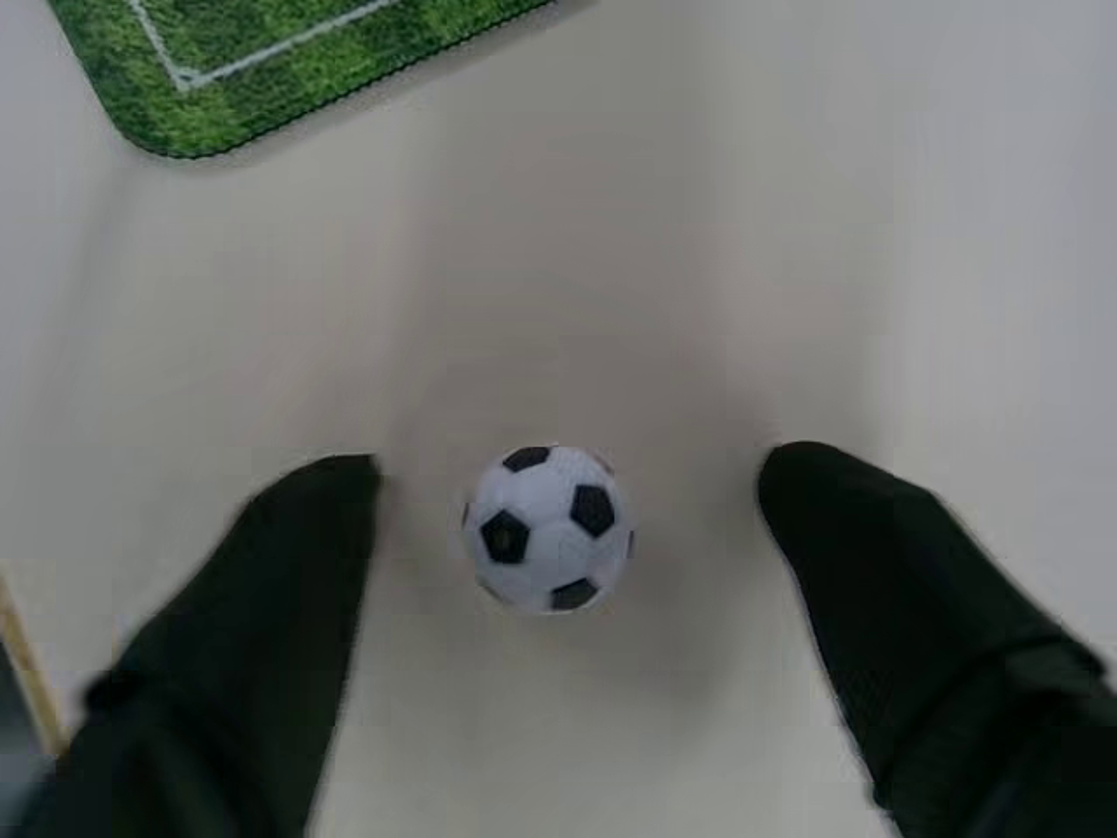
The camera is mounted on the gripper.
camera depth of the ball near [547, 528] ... 8.7 cm
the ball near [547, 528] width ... 2.1 cm
